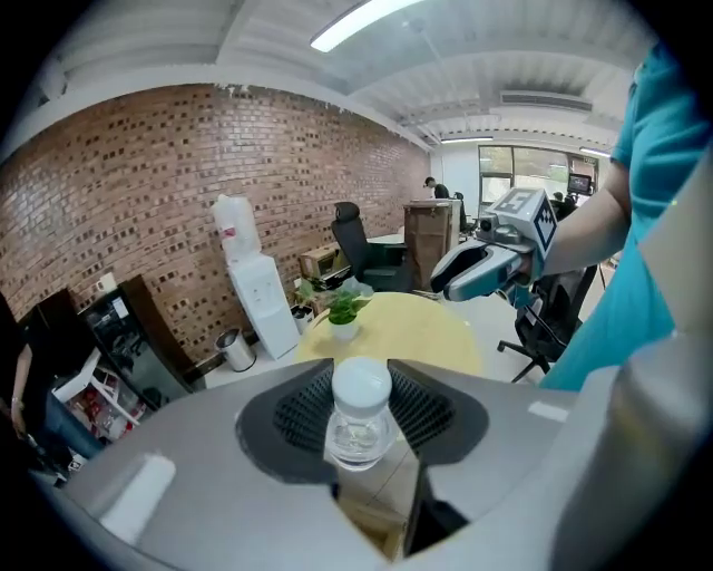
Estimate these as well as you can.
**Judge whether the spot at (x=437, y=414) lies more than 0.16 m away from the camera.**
No.

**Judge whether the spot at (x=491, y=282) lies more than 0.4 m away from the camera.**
No.

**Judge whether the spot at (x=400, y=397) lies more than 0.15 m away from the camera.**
No.

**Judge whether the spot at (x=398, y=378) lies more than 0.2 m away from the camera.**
No.

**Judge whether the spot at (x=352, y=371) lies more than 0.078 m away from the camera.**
Yes.

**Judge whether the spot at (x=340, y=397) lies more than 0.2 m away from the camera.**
No.

